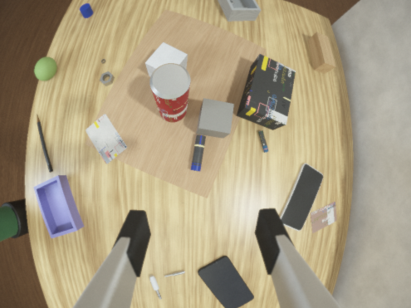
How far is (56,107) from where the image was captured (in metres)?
0.331

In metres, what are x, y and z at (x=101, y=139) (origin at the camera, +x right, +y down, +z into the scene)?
(-0.202, -0.030, 0.340)

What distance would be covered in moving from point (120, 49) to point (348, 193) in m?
0.663

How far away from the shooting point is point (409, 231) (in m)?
0.230

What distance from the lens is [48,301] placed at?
0.925 ft

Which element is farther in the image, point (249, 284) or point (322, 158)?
point (322, 158)

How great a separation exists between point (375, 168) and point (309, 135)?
223 mm

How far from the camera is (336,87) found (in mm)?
426

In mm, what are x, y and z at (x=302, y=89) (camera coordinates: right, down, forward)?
(232, -155, 407)

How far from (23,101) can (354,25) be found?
1.778 m

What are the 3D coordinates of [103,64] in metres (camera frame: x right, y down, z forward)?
(-0.223, -0.197, 0.351)

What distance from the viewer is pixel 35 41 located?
90.4cm

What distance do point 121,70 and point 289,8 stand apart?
1.663ft

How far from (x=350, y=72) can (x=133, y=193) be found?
68.3 centimetres

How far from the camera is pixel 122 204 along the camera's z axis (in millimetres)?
338

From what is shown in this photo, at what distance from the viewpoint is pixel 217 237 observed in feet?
1.167

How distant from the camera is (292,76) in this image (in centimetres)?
34.2

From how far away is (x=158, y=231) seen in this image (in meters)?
0.342

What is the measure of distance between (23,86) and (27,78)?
2.57 inches
